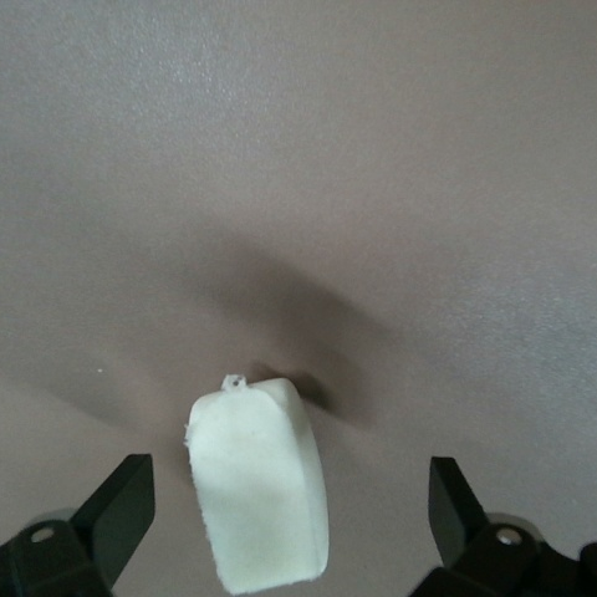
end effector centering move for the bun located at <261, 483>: 0.01 metres left and 0.01 metres up.
